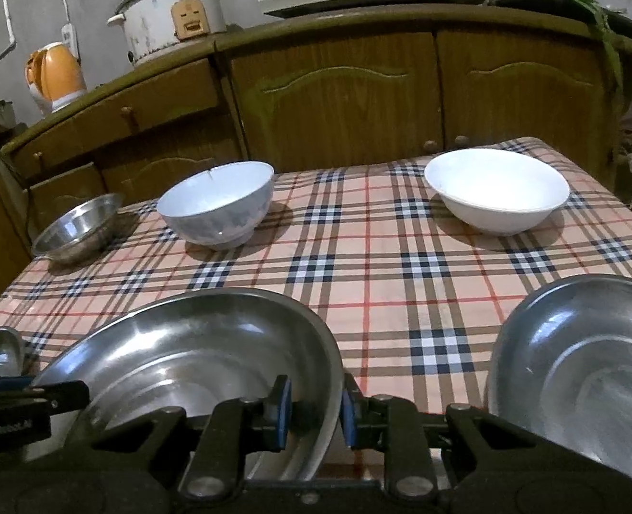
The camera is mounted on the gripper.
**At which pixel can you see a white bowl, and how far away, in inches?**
column 497, row 191, 14.2 in

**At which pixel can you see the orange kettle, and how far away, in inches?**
column 53, row 76, 28.4 in

